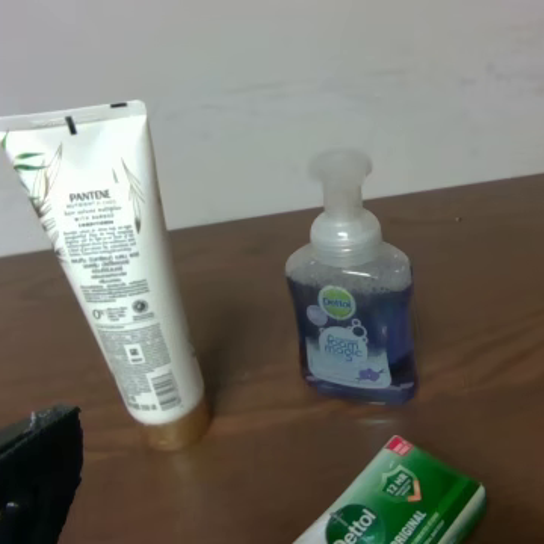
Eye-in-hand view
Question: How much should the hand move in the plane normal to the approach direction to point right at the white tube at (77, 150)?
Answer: Left 112 mm; up 27 mm

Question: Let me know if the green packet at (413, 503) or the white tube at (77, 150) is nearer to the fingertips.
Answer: The green packet

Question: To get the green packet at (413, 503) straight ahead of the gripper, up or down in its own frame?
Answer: Down

